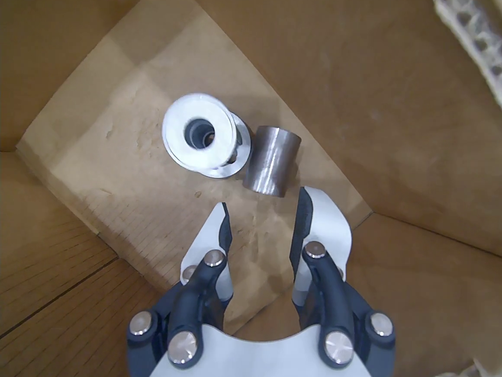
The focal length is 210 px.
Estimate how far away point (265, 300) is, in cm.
21.6
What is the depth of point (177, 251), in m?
0.203
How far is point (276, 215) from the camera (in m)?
0.204
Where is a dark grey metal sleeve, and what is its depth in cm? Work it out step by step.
Pixel: (271, 161)
Edge pixels: (263, 194), (280, 128)
Size in the image = sqrt((280 - 263)**2 + (194 - 128)**2) = 68 px
Real size ~ 5.2 cm
Distance = focal length * real size / size in the image = 210 * 5.2 / 68 = 16.1 cm
